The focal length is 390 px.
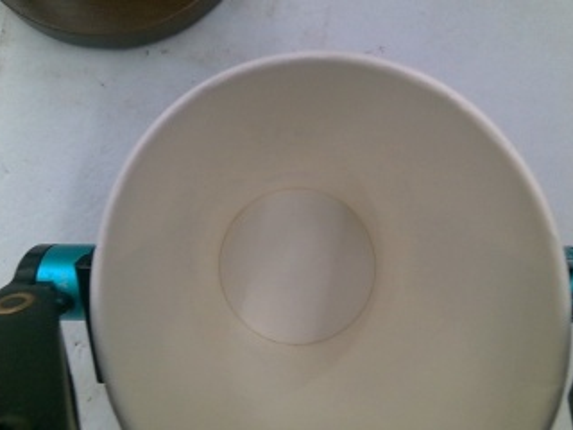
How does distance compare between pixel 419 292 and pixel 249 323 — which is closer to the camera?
pixel 419 292

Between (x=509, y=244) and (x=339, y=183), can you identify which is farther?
(x=339, y=183)

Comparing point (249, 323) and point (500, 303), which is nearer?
point (500, 303)

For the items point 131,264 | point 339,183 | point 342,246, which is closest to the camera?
point 131,264

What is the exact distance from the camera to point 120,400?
67mm

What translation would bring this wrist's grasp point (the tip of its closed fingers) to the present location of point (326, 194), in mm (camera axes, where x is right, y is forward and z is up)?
(8, 9, 14)

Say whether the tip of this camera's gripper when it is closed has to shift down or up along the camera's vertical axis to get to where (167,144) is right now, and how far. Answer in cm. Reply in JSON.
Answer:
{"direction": "up", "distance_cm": 2.1}

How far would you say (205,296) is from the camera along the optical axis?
98 mm

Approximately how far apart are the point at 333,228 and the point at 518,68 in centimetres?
9.2

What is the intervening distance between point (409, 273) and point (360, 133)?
0.122 ft

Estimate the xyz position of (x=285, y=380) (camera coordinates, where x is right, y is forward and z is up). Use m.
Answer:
(0.000, 0.103, -0.044)

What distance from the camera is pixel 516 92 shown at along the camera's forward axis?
14.5 cm

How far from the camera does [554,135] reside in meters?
0.144

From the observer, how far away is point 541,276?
72 mm

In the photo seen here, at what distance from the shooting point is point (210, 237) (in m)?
0.103

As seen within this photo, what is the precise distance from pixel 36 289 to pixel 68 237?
75 mm

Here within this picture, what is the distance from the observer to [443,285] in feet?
0.287

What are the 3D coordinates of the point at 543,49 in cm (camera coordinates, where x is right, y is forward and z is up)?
(9.5, 14.7, 6.1)

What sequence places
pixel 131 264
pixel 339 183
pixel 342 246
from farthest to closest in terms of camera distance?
1. pixel 342 246
2. pixel 339 183
3. pixel 131 264

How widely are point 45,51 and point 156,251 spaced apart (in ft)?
0.369

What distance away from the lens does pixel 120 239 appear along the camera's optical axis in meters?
0.073

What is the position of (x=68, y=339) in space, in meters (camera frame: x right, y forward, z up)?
(-0.069, 0.119, -0.039)

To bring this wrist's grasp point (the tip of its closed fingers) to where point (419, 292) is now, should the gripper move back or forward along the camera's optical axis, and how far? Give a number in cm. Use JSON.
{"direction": "back", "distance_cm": 2.0}

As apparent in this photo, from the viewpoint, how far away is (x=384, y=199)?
0.097 m

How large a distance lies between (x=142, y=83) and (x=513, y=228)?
0.128 meters

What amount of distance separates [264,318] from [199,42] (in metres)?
0.103

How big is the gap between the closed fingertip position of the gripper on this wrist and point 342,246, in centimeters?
2.6
